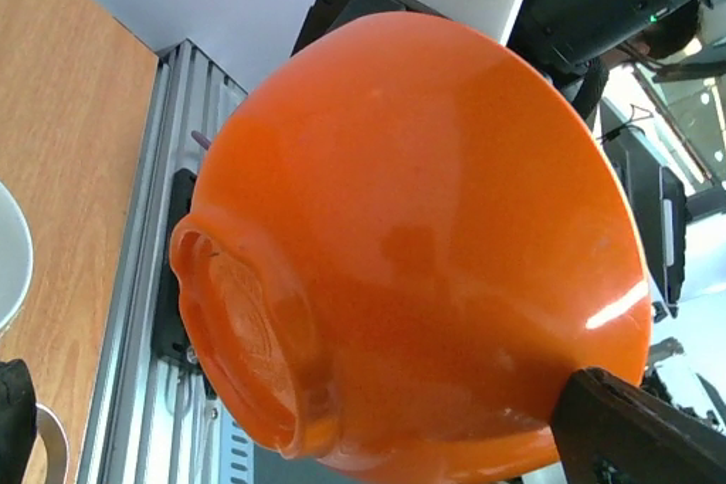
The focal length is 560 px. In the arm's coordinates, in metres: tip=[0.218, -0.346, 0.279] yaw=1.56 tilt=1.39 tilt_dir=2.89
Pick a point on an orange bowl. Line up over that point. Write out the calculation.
Orange bowl: pixel (404, 249)
Going straight down, the gripper lands at: (292, 395)
Gap right in the image ~ -0.004 m
Gap up in the image ~ 0.015 m
Image right, in the arm's axes = (cos(yaw), sin(yaw)) = (cos(1.56), sin(1.56)) = (0.011, 1.000)
Image up, in the arm's axes = (-sin(yaw), cos(yaw)) = (-1.000, 0.011)
Move = gap right * image right + gap up * image up = -0.004 * (0.011, 1.000) + 0.015 * (-1.000, 0.011) = (-0.015, -0.004) m
Goal = tip + move = (0.218, -0.346) + (-0.015, -0.004) = (0.203, -0.350) m
Length of the move = sqrt((-0.015)**2 + (-0.004)**2) = 0.016 m
Lined up before the move (within 0.02 m)? 0.016 < 0.02, so yes
